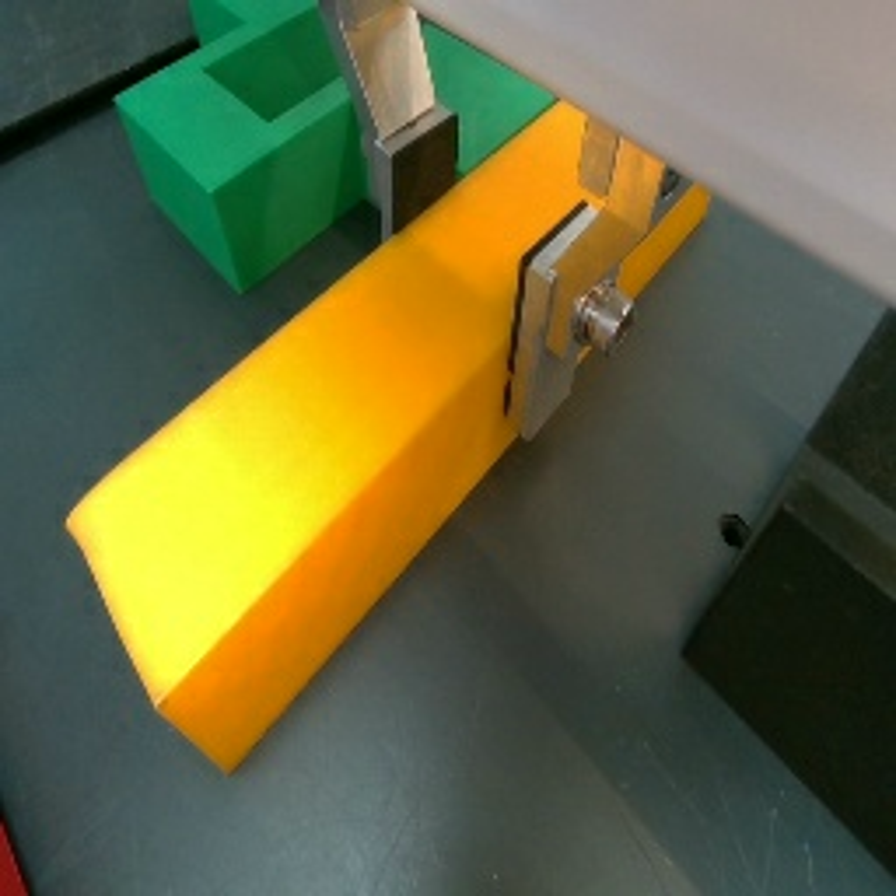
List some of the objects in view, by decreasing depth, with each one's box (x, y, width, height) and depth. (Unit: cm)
1. green block: [116, 0, 434, 290], 16.5 cm
2. black block: [686, 315, 210, 560], 9.4 cm

